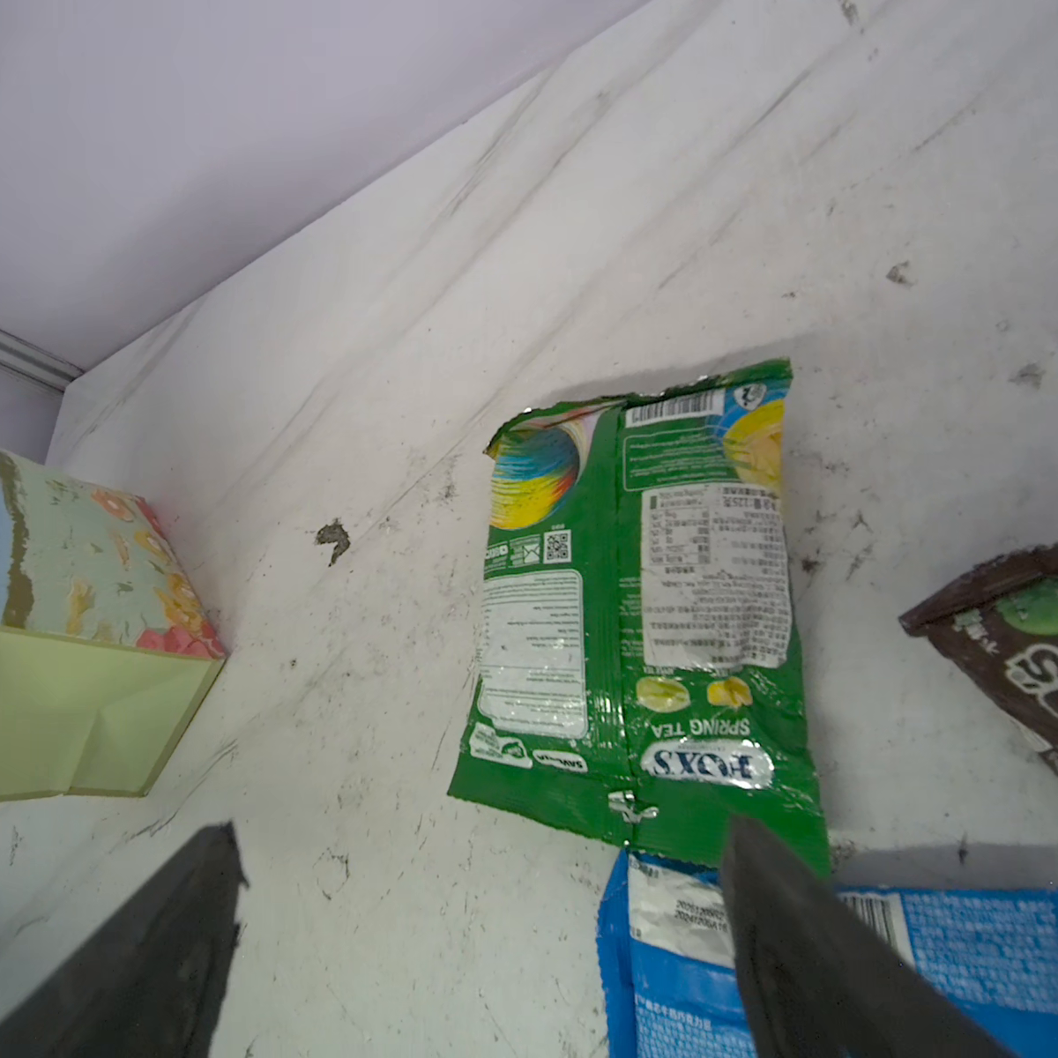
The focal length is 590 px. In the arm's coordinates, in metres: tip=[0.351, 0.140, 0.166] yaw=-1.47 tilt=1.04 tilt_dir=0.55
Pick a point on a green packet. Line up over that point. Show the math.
Green packet: pixel (634, 605)
Where the gripper would land: (708, 818)
Gap right in the image ≈ -0.011 m
Gap up in the image ≈ 0.064 m
Image right, in the arm's axes = (cos(yaw), sin(yaw)) = (cos(-1.47), sin(-1.47)) = (0.101, -0.995)
Image up, in the arm's axes = (-sin(yaw), cos(yaw)) = (0.995, 0.101)
Move = gap right × image right + gap up × image up = -0.011 × (0.101, -0.995) + 0.064 × (0.995, 0.101) = (0.063, 0.017) m
Target = tip + move = (0.351, 0.140) + (0.063, 0.017) = (0.414, 0.157) m
Length of the move = √(0.063² + 0.017²) = 0.065 m
Lined up before the move (within 0.02 m)? 0.065 ≥ 0.02, so no
